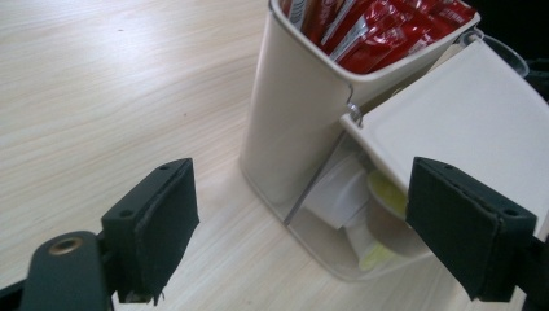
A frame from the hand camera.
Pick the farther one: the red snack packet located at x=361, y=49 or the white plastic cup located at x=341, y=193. the white plastic cup
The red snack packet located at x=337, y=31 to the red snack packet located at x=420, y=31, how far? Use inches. 1.6 in
